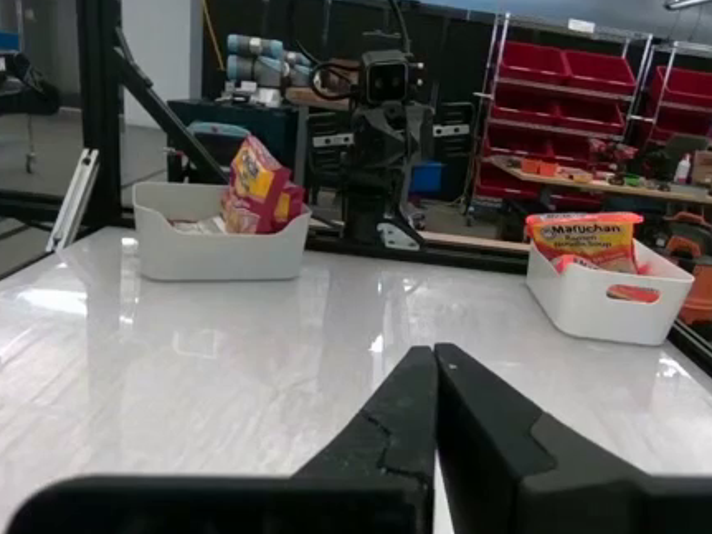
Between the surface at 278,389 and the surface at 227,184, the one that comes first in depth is the surface at 278,389.
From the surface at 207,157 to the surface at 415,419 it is 28 inches.
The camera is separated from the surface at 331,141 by 23 inches.
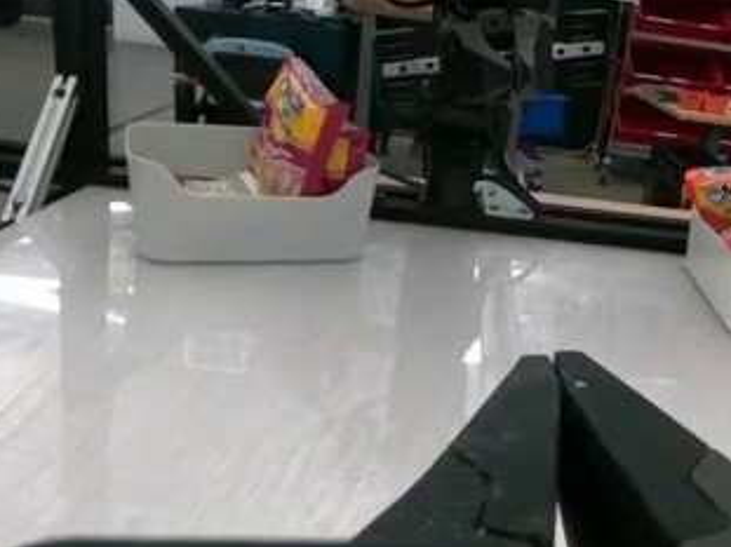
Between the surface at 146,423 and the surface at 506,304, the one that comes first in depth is the surface at 146,423.
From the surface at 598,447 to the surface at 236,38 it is 115 inches.
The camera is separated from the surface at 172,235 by 23 inches.
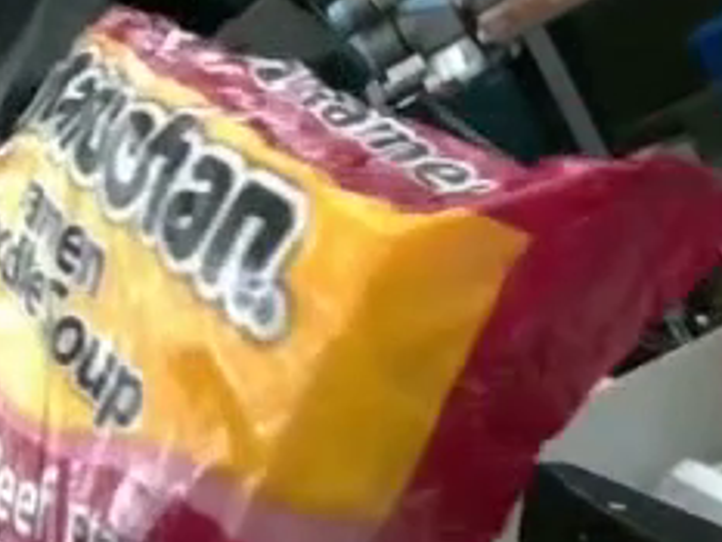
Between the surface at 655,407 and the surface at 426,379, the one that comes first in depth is the surface at 426,379.
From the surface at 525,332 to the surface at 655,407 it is 15 inches.
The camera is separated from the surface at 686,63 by 139 inches.
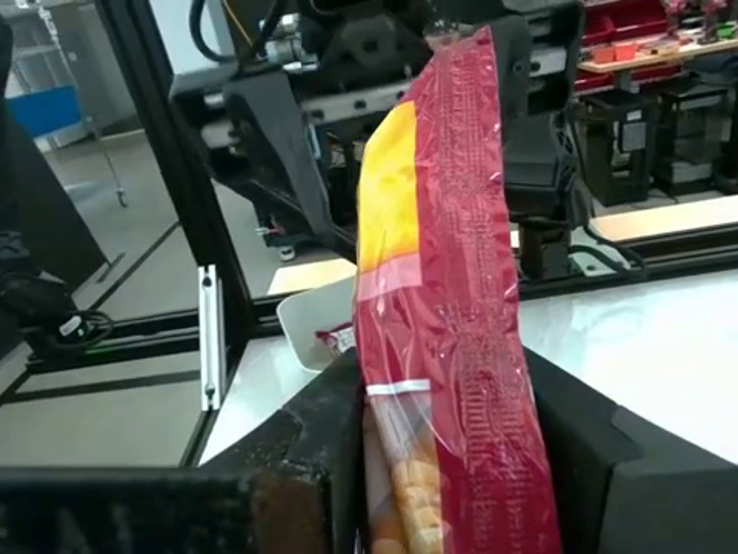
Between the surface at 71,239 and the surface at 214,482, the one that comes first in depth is the surface at 214,482.
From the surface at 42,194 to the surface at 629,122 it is 130 inches.
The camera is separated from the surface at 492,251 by 3 inches.
